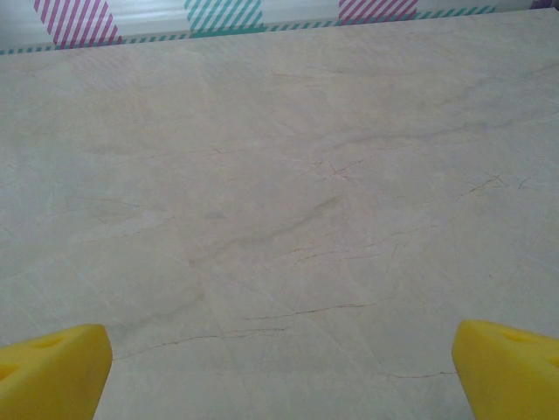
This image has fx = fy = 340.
Need depth of the spot at pixel <131, 184> from the camera. Give it in cm.
Estimated at 23.8 cm.
What's the z-distance of the spot at pixel <534, 163> from the camera, in cm?
That's 21.6 cm.
Need depth of the spot at pixel <370, 16> from the camera. Give it in cm.
Looks like 39.3 cm.
What is the true 3D distance from the spot at pixel <515, 185> to the spot at pixel <131, 184>, in cm?
Around 24.8 cm.
Find the depth of the spot at pixel <231, 318>. Give it in cm.
That's 17.0 cm.
Can you estimate how far the spot at pixel <231, 318> is from the spot at pixel <370, 16>, in cm?
Straight line: 38.0 cm.
depth from camera for the spot at pixel <510, 144>
Give it in cm.
22.9 cm, roughly.
